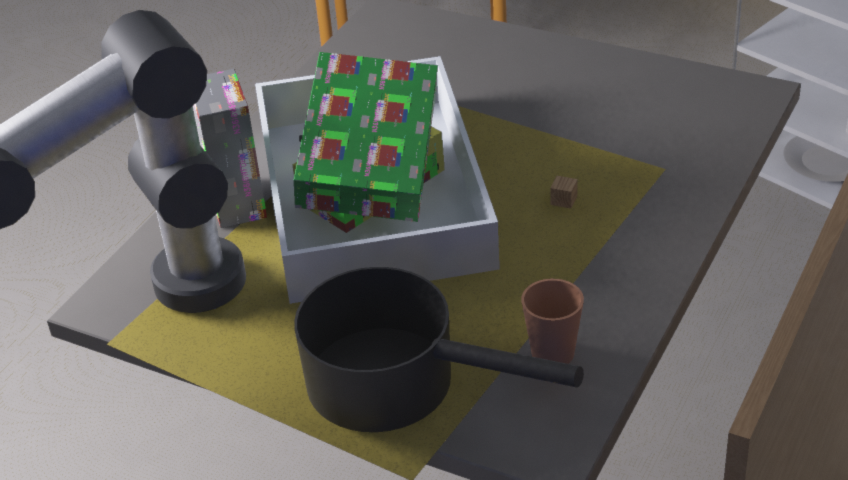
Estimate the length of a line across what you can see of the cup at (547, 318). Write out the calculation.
Actual size ≈ 6.2 cm
Edges: (524, 314), (579, 324)
Size in the image = sqrt((579 - 524)^2 + (324 - 314)^2) = 56 px
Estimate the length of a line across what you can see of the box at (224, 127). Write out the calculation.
Actual size ≈ 19.6 cm
Edges: (214, 73), (243, 222)
Size in the image = sqrt((243 - 214)^2 + (222 - 73)^2) = 152 px
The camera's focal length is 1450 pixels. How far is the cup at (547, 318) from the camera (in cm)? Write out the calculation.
Distance from the camera = focal length * actual size / size in the image = 1450 * 6.2 / 56 = 160.5 cm
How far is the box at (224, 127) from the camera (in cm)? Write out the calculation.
Distance from the camera = focal length * actual size / size in the image = 1450 * 19.6 / 152 = 187.0 cm
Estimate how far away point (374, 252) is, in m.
1.726
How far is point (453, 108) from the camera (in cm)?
191.9
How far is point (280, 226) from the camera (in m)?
1.749
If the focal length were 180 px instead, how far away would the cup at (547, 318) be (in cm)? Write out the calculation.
Distance from the camera = focal length * actual size / size in the image = 180 * 6.2 / 56 = 19.9 cm
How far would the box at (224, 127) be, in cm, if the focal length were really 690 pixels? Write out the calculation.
Distance from the camera = focal length * actual size / size in the image = 690 * 19.6 / 152 = 89.0 cm
